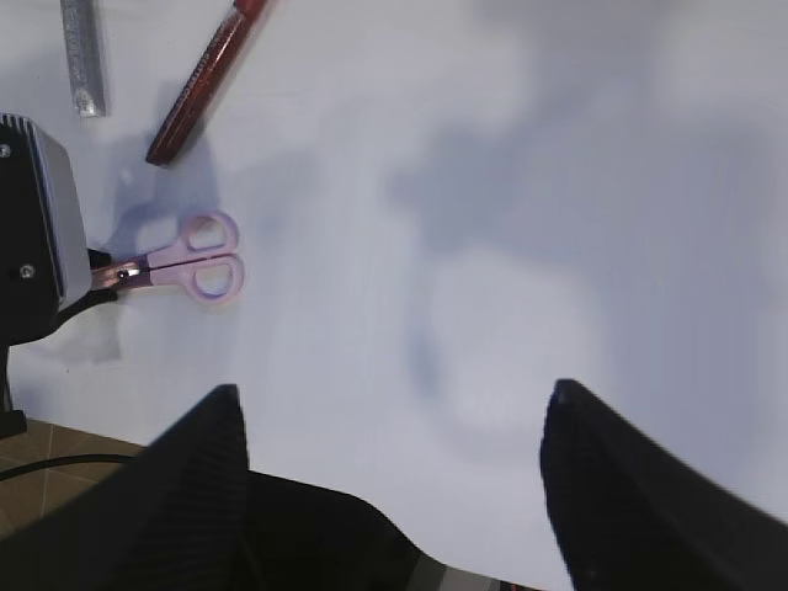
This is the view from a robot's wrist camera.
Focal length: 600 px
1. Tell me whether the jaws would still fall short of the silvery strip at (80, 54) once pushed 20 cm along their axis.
Yes
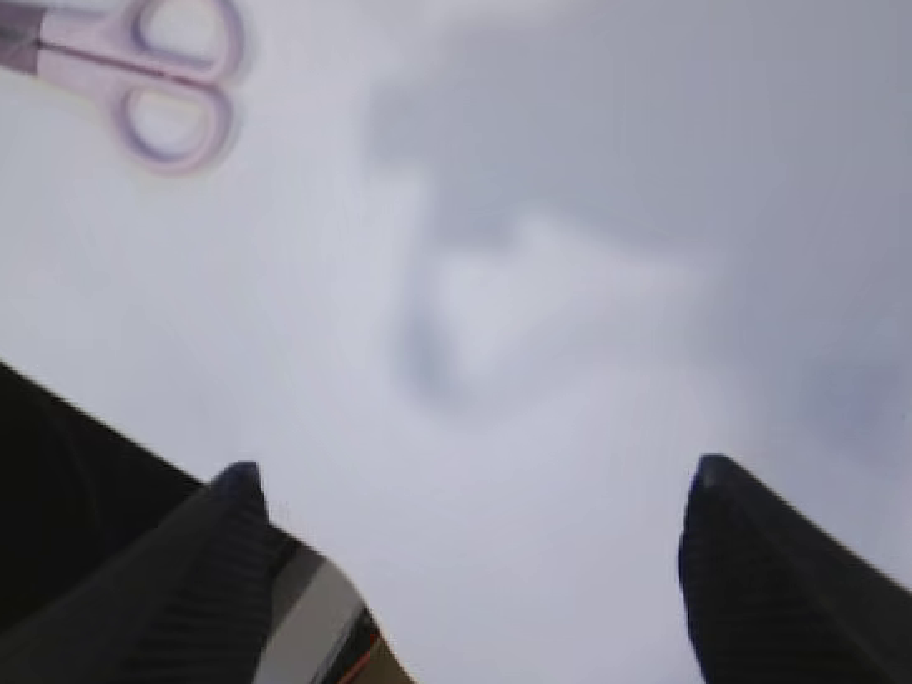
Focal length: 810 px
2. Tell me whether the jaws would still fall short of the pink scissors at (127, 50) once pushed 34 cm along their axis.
No
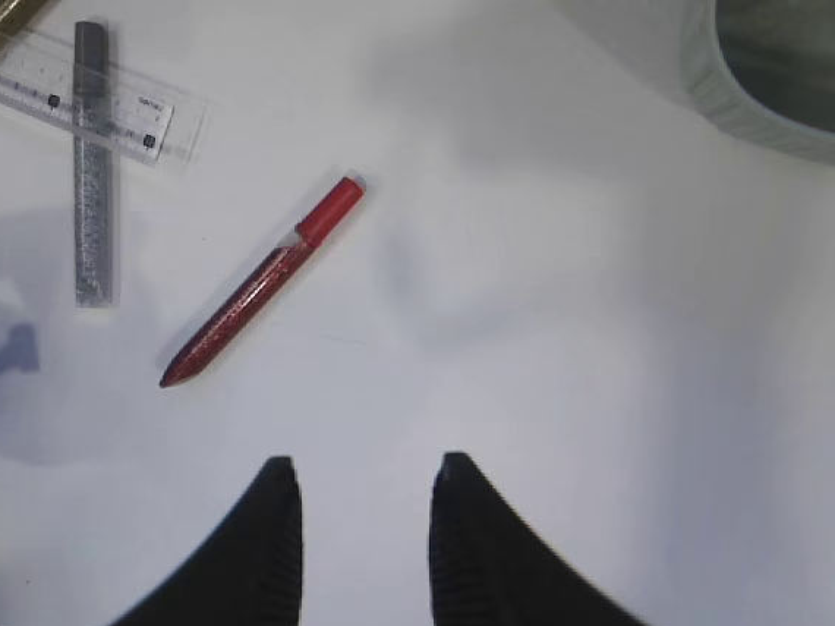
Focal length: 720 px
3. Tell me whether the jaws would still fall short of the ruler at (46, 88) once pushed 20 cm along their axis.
Yes
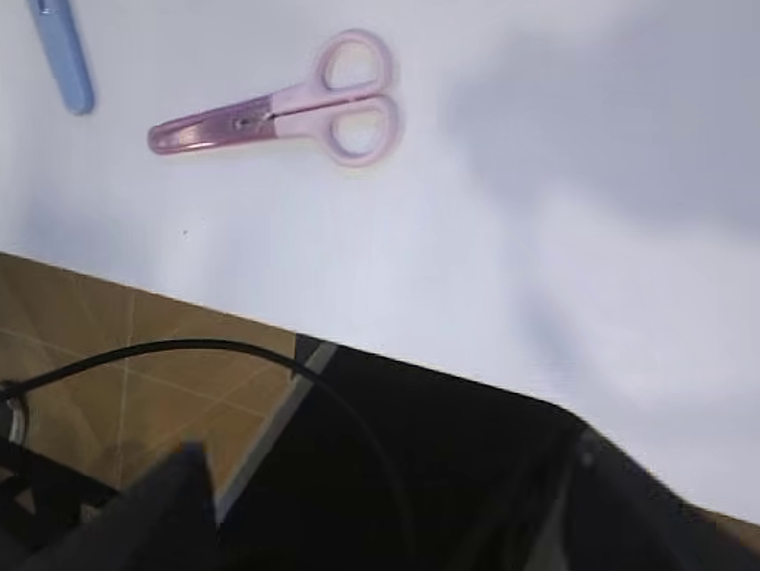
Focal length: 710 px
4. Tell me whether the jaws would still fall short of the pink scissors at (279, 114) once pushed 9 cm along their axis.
Yes
